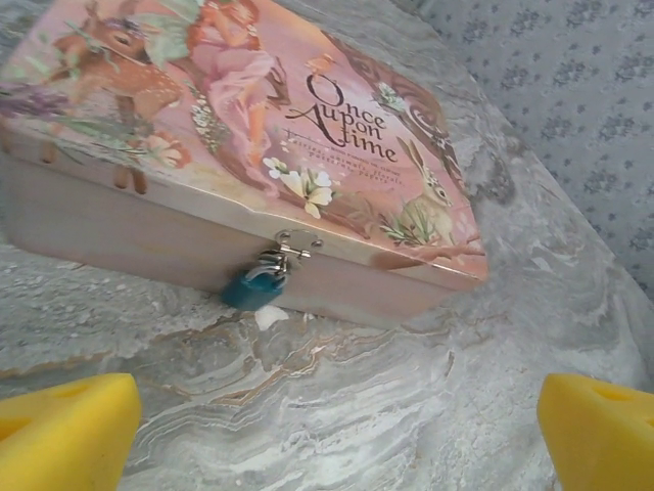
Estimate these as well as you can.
distance from camera to the small white fleck at 271,317 = 24.4 cm.
the pink box at 255,92 z-depth = 20.5 cm.
which farther point 482,361 or the blue padlock at 253,288 = Point 482,361.
farther-by point 633,337 vs point 377,300 = 25.6 cm.
